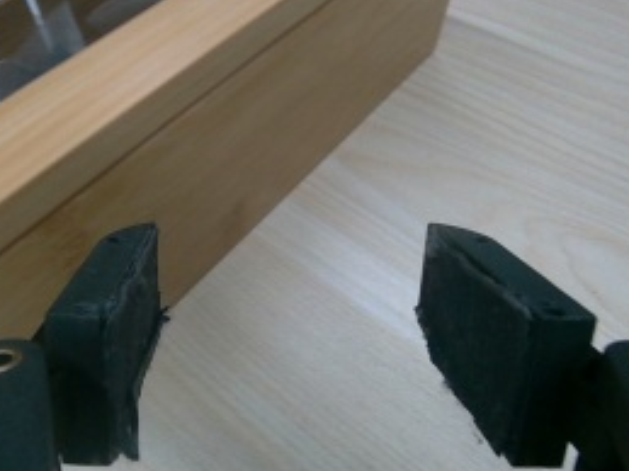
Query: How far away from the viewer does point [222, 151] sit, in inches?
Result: 5.9
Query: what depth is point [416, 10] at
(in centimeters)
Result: 21.6
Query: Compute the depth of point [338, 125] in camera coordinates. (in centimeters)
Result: 21.2
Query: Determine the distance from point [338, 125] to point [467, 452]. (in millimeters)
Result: 124
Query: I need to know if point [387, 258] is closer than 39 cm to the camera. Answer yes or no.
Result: yes
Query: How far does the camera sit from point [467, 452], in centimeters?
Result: 15.8
